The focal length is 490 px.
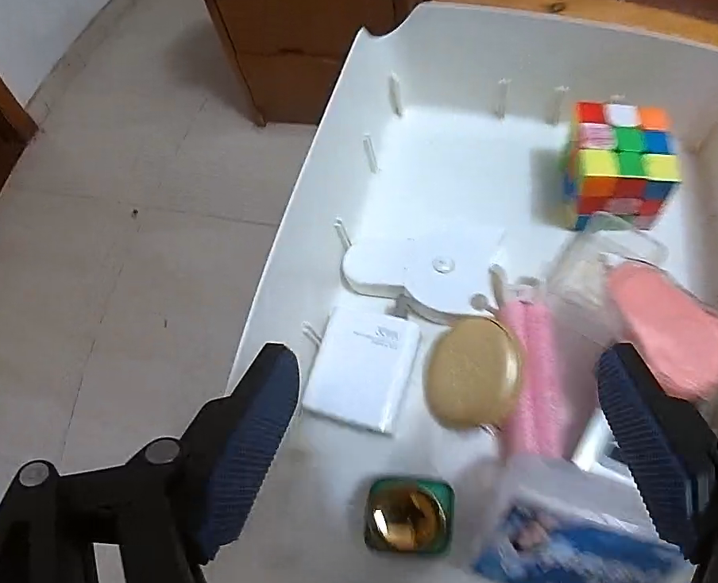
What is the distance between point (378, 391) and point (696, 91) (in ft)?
0.853

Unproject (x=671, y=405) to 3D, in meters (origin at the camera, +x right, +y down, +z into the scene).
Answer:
(0.059, 0.024, 0.079)

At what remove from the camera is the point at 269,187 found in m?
1.148

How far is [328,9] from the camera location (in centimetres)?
81.8

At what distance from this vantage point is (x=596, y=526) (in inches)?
6.11

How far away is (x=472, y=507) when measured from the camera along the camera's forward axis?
21.7cm

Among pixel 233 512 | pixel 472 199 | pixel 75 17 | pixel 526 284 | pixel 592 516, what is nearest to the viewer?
pixel 233 512

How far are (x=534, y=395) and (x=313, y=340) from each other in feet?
0.359

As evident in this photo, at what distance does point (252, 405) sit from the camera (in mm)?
94

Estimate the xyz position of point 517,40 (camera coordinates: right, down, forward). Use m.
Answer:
(0.090, -0.146, 0.247)

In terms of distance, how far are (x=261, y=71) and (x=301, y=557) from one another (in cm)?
104.3

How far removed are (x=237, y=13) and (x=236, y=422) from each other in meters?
1.008

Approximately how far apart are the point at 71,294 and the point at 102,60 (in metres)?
0.999

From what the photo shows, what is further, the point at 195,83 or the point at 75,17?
the point at 75,17

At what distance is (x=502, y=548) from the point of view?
174 millimetres

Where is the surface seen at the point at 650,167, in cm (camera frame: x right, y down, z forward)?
(14.8, -6.1, 21.2)

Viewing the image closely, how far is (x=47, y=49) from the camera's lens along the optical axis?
141.6 centimetres

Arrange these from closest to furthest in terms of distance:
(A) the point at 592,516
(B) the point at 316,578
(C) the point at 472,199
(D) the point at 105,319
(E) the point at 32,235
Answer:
(A) the point at 592,516 < (B) the point at 316,578 < (C) the point at 472,199 < (D) the point at 105,319 < (E) the point at 32,235

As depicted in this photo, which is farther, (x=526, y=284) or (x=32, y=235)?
(x=32, y=235)

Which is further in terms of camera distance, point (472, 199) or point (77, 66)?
point (77, 66)

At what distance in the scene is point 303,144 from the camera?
3.884ft

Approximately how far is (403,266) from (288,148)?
3.299 feet

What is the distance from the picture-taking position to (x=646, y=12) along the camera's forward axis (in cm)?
33.8
